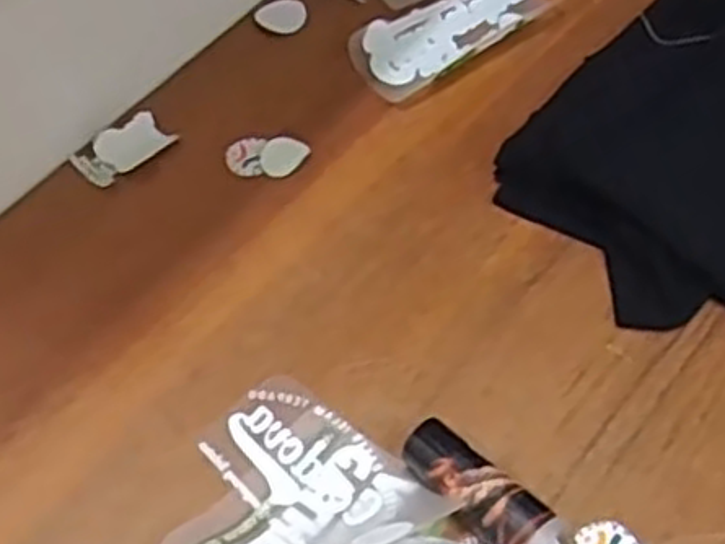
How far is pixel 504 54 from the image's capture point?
122.4cm

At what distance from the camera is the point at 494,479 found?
32.30 inches

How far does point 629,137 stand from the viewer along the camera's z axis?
1019mm

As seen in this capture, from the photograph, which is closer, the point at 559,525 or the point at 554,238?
the point at 559,525

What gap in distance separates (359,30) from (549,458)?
0.58m

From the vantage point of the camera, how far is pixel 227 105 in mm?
1189

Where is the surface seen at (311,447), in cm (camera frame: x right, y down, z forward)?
(-4.3, 14.9, 89.4)

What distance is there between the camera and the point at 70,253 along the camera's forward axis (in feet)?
3.52

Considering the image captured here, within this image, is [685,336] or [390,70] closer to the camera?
[685,336]

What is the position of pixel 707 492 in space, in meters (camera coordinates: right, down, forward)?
(0.281, 0.180, 0.844)

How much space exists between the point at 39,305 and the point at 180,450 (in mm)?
246

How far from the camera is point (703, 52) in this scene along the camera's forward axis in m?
1.10

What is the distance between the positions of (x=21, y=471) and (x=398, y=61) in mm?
615

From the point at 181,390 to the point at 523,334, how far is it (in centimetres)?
31.3

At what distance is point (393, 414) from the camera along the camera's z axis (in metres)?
0.91

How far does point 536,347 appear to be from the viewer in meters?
0.95

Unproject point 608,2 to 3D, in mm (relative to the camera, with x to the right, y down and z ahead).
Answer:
(304, -333, 1266)

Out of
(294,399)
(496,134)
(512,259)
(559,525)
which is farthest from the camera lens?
(496,134)

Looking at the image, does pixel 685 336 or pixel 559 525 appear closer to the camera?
pixel 559 525

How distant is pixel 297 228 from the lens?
105.7cm

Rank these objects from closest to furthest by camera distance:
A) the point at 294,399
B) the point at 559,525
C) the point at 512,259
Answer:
the point at 559,525 < the point at 294,399 < the point at 512,259

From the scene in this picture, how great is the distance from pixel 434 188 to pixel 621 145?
0.20 m

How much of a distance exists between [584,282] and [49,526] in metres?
0.52
